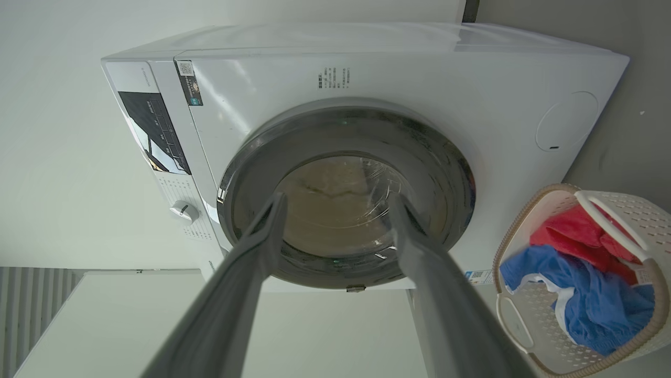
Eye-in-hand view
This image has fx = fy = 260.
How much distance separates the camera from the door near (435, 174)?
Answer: It's about 43.4 cm away.
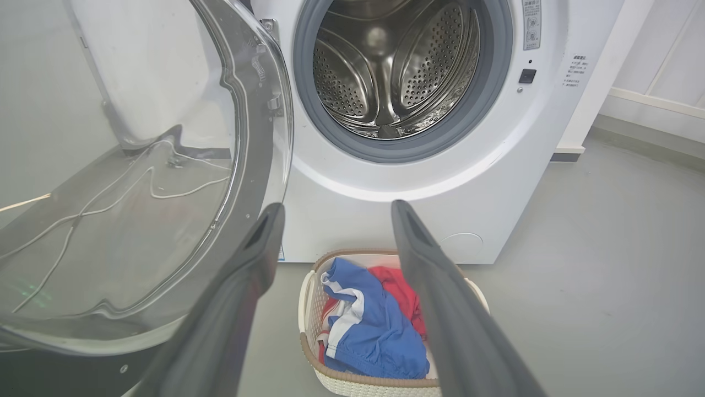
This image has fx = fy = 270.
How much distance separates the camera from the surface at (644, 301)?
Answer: It's about 63.0 cm away.
